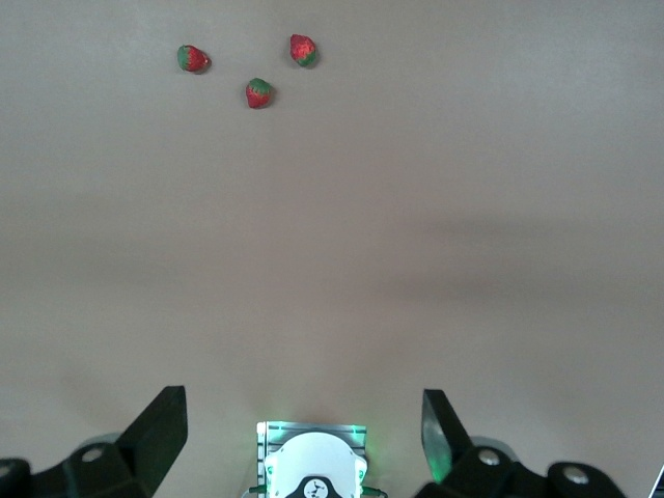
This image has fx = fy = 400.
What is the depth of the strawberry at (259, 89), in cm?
48.6
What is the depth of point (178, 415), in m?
0.144
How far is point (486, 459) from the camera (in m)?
0.103
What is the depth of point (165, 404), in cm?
13.2
